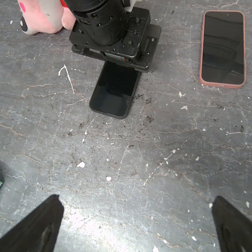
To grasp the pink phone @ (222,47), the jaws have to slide right.
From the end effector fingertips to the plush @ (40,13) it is 0.35 m.
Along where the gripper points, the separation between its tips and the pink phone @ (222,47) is 0.24 m.
